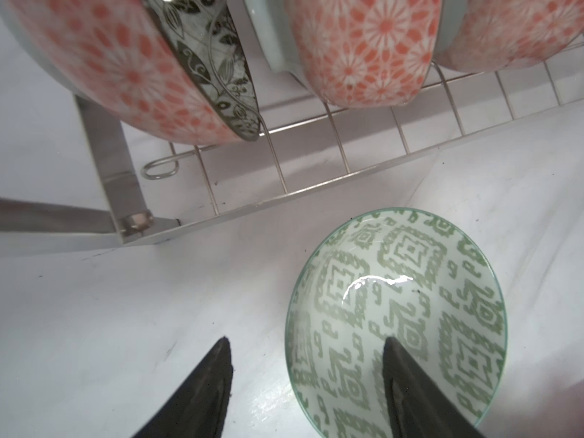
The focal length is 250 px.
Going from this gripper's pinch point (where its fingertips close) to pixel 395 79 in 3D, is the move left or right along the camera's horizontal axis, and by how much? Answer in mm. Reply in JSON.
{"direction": "right", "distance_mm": 33}

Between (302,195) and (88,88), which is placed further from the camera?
(302,195)

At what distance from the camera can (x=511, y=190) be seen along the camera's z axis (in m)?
0.188

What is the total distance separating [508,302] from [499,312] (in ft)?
0.277

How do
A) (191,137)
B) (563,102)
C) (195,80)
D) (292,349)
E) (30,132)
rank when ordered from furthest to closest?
(563,102) → (30,132) → (292,349) → (191,137) → (195,80)

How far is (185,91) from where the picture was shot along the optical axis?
68 mm

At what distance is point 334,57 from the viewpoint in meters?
0.084

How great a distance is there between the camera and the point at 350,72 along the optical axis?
88 mm

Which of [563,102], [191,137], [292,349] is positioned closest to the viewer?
[191,137]

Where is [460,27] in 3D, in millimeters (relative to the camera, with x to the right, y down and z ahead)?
(77, -82, 105)

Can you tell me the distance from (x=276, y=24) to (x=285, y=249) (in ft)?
0.404

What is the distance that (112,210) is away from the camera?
10.1cm

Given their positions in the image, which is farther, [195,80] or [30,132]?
[30,132]

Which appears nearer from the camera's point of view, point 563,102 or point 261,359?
point 261,359

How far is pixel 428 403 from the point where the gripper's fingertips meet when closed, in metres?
0.044

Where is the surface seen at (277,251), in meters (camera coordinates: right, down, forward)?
(-0.010, 0.021, 0.176)

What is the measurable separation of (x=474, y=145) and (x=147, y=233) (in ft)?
0.764

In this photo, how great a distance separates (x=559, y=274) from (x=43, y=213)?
0.315 m

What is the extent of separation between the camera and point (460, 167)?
18.6 centimetres

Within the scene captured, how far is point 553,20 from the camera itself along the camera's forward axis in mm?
90

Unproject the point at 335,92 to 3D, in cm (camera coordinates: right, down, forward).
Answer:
(1.8, -5.0, 10.1)

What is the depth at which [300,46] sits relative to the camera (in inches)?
3.52

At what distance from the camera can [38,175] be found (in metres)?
0.167

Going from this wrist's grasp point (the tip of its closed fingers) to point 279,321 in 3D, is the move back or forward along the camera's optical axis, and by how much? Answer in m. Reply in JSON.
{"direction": "forward", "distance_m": 0.080}

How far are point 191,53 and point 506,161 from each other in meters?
0.242

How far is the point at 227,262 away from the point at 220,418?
0.095 metres

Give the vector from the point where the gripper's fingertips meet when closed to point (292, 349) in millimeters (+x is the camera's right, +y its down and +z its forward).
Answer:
(-5, 10, 25)
